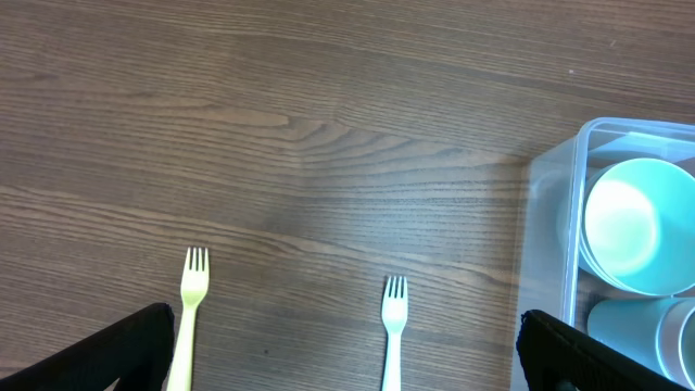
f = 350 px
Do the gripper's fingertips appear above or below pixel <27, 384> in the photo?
above
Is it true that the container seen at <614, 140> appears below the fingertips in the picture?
no
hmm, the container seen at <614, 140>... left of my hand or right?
right
